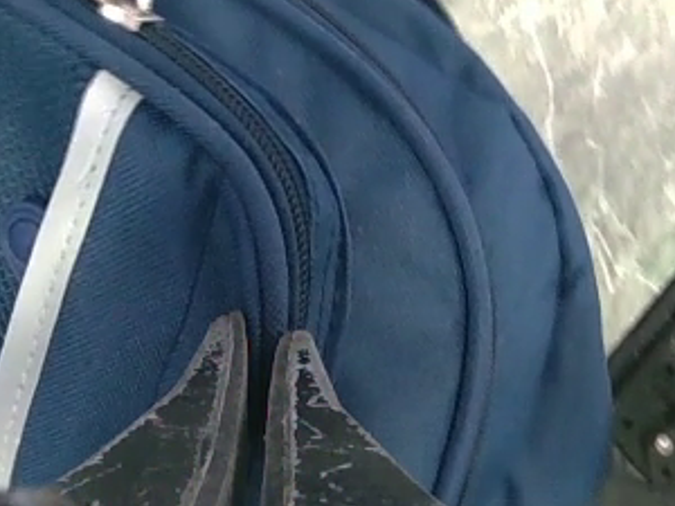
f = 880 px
Looking through the camera, point column 673, row 70 is about 50.2 cm away.
Measured from the camera, point column 626, row 217 is 49.1 cm away.
Measured from the camera, point column 406, row 279 is 16.7 cm away.
In this image, the depth of point column 300, row 475 is roughly 8.3 cm.
Between point column 34, row 50 and point column 646, row 318, the one that lies farther from the camera is point column 646, row 318.
Point column 73, row 439 appears at a camera distance of 16.5 cm.
Straight-line distance, point column 34, row 50 to point column 626, row 217: 38.8 cm.
